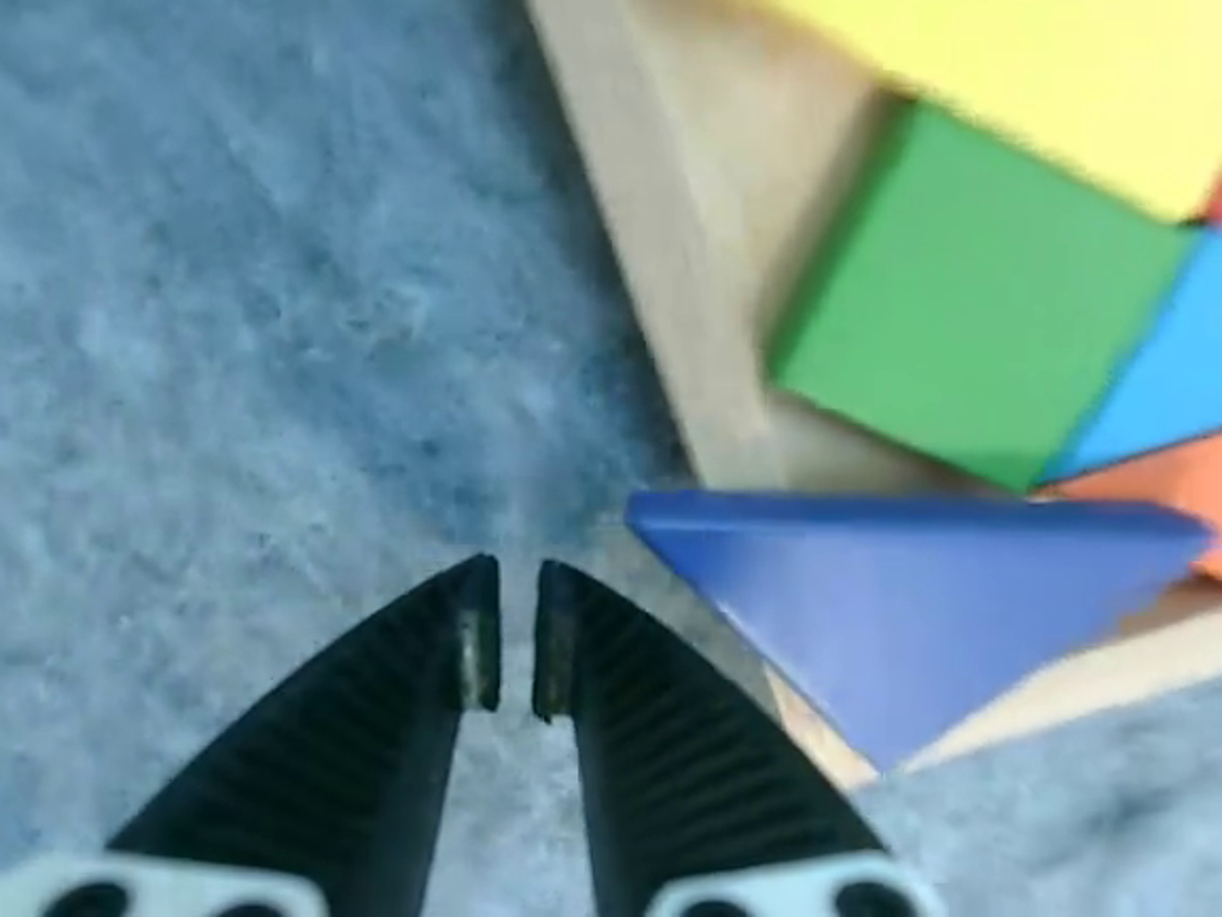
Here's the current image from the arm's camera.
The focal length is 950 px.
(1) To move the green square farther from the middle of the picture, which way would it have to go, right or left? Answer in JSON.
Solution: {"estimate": "right"}
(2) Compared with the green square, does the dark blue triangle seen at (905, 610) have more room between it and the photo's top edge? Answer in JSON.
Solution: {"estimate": "yes"}
